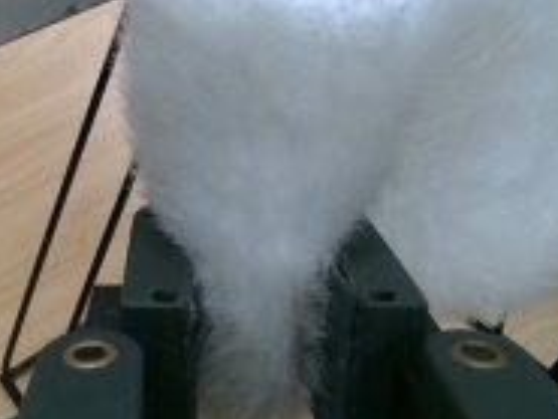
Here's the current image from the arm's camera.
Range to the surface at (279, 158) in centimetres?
8.3
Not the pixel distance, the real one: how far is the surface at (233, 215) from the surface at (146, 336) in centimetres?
2.0
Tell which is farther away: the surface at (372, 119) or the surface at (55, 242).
surface at (55, 242)
